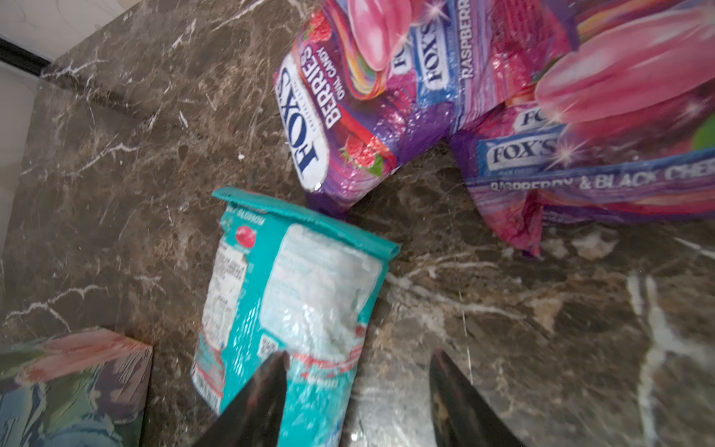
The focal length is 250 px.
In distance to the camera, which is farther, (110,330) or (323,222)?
(110,330)

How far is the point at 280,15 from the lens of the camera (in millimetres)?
225

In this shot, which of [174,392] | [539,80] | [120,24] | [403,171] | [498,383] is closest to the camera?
[539,80]

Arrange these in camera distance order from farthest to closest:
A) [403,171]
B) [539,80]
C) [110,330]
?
1. [110,330]
2. [403,171]
3. [539,80]

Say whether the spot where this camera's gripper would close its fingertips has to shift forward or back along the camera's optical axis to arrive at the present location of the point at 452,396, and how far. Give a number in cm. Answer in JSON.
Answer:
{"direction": "back", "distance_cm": 2.4}

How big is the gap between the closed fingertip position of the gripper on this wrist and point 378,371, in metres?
0.064

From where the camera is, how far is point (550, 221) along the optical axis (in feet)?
0.395

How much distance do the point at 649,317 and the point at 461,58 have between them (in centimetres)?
12.9

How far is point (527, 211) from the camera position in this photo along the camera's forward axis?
0.360ft

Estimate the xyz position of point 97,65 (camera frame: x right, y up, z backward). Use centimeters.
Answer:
(-39.1, 22.1, -37.7)

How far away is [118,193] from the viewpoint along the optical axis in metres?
0.300

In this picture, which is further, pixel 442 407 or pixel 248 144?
pixel 248 144

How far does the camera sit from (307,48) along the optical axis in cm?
15.4

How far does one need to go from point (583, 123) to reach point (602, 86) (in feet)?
0.042

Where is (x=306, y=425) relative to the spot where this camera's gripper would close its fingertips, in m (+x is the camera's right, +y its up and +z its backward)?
(-0.025, -0.046, -0.032)

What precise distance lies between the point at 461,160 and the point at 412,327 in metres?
0.090

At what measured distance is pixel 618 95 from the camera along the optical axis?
8.9 cm

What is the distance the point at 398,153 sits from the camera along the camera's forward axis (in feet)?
0.417

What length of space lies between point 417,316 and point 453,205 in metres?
0.063

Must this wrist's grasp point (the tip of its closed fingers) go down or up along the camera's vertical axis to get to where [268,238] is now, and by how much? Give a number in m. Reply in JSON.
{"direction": "up", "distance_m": 0.041}

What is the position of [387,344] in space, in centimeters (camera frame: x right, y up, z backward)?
(1.8, -6.8, -14.8)

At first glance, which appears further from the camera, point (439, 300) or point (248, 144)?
point (248, 144)

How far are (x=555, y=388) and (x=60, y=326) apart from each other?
1.673 feet

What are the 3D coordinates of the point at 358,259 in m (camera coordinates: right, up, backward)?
(0.000, -0.018, -0.126)

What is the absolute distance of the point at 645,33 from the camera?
87 mm

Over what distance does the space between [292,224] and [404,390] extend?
108 millimetres

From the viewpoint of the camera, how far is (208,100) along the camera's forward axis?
9.88 inches
